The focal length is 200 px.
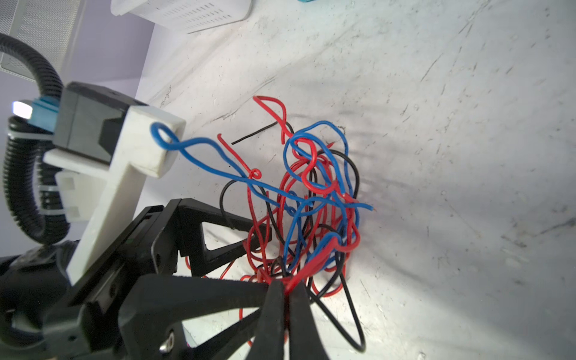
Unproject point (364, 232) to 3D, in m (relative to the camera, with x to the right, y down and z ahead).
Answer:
(0.064, 0.044, 0.162)

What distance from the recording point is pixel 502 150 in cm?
12.5

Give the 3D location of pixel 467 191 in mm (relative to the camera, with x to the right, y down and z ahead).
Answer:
(119, 11, 132)

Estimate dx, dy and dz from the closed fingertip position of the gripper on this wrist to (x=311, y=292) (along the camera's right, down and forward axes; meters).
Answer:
(0.022, 0.037, 0.064)

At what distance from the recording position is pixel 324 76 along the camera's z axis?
0.674 feet

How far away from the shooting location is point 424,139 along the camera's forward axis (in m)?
0.15

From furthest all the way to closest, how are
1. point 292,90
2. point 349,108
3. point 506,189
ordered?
point 292,90, point 349,108, point 506,189

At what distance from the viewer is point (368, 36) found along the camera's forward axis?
18.5cm

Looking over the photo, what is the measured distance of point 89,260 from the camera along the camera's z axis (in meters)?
0.10

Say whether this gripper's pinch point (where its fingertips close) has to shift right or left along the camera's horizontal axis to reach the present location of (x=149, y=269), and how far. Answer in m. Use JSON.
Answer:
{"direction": "left", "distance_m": 0.077}

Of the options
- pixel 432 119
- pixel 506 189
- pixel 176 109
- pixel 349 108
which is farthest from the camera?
pixel 176 109

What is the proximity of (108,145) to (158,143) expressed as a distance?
22 mm

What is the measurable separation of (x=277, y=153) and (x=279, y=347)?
177 millimetres

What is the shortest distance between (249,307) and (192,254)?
3.61 inches

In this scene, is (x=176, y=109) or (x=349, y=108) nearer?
(x=349, y=108)

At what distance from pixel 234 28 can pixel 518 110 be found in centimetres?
33.2

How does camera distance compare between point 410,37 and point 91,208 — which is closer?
point 91,208

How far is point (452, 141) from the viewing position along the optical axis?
140mm

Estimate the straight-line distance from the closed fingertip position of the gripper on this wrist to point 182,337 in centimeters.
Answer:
6.3

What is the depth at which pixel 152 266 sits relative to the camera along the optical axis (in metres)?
0.12

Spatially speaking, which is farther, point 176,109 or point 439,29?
point 176,109

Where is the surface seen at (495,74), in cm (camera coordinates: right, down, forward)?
(13.8, -6.1, 13.3)

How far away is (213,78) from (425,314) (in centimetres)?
35.9

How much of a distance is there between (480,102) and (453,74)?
0.086ft

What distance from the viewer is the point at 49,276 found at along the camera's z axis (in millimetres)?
111

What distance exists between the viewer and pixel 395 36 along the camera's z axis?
17.2cm

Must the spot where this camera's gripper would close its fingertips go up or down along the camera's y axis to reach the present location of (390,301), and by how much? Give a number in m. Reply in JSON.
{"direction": "down", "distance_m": 0.036}
